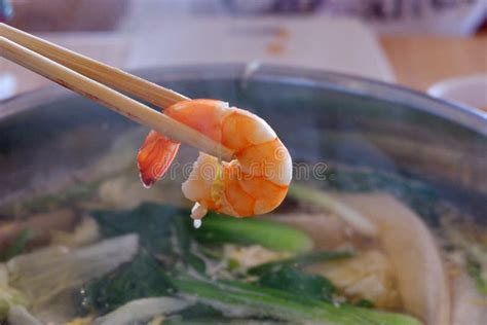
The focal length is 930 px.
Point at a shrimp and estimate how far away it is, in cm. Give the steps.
Pixel: (218, 177)
Edge pixels: (150, 134), (288, 183)
Apparent size = sqrt((288 - 150)**2 + (183 - 134)**2) = 146 px
Physical size ~ 5.0 cm
Distance = focal length * physical size / apparent size = 930 * 5.0 / 146 = 31.8 cm
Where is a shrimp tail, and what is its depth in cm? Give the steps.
Pixel: (155, 157)
Edge pixels: (144, 185), (163, 136)
Apparent size = sqrt((163 - 144)**2 + (185 - 136)**2) = 53 px
Physical size ~ 1.8 cm
Distance = focal length * physical size / apparent size = 930 * 1.8 / 53 = 31.6 cm
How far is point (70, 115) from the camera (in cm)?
48.3
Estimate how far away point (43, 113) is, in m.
0.469
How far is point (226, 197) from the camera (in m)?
0.323
